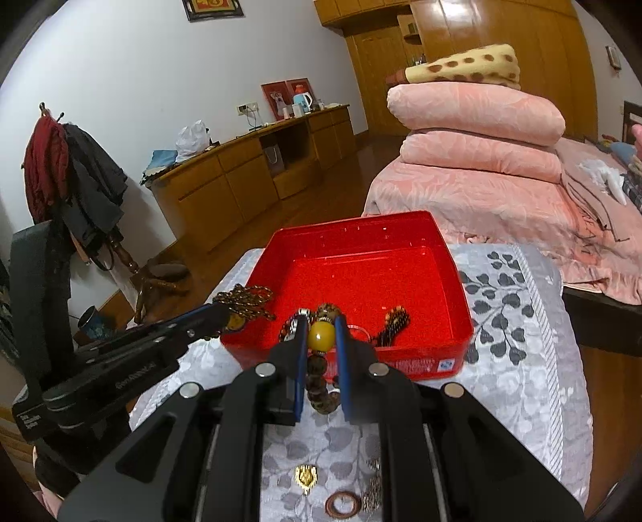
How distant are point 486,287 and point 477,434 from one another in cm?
28.7

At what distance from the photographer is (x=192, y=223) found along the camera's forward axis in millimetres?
1401

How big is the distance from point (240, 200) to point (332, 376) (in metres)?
1.64

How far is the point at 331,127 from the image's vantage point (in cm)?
222.9

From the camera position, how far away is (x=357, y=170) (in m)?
2.21

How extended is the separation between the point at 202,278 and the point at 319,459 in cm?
145.4

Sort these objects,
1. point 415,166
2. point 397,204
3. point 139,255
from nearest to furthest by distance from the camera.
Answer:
point 397,204, point 415,166, point 139,255

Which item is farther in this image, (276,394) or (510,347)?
(510,347)

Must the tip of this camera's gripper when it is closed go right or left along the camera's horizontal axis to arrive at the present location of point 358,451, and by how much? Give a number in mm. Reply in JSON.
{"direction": "right", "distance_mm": 32}

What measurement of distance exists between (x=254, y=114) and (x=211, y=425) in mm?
2521

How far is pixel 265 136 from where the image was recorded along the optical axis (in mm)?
1767

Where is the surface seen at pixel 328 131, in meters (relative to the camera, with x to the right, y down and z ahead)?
(0.061, -1.307, 2.208)

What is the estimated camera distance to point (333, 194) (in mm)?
1866

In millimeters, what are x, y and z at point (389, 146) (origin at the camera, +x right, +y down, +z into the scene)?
(846, -1479, 2790)

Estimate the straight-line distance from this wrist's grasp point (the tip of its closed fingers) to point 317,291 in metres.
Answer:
0.23

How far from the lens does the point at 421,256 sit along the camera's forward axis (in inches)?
14.27

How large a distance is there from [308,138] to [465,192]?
71.46 inches

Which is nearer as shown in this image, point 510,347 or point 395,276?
point 510,347

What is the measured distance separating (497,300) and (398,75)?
2.830ft

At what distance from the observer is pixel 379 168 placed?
216.1 cm

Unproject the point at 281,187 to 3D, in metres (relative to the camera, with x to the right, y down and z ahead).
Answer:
(-0.320, -0.610, 1.897)

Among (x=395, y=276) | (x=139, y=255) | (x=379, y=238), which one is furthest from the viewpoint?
(x=139, y=255)

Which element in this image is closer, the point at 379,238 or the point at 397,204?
the point at 379,238

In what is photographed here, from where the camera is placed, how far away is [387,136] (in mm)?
3300

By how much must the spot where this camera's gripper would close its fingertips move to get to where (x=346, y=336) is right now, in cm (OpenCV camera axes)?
(0.9, -0.6, -2.8)

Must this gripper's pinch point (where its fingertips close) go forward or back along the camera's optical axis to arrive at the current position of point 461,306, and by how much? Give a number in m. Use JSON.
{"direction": "forward", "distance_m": 0.082}

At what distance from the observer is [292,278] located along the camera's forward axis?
0.40 m
